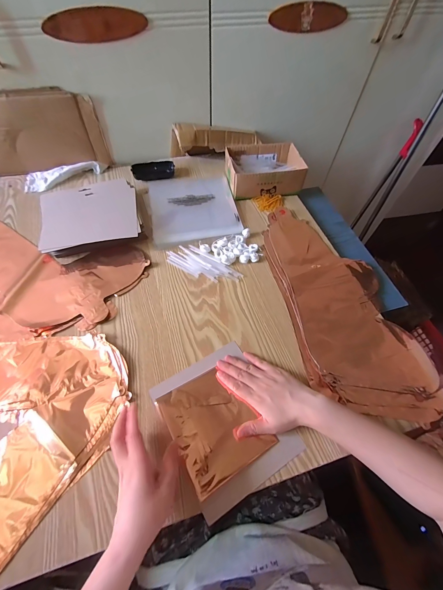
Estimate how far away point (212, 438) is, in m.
0.382
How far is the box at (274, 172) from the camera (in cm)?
66.5
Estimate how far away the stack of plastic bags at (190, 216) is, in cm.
62.3
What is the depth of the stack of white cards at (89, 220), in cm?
56.6
